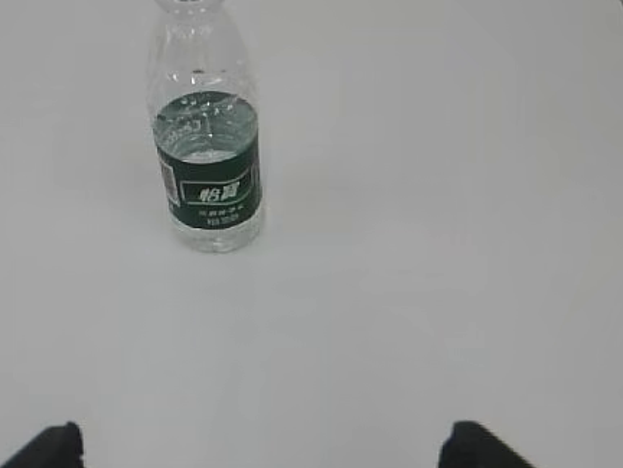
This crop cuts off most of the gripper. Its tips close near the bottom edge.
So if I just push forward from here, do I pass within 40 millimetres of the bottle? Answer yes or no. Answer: yes
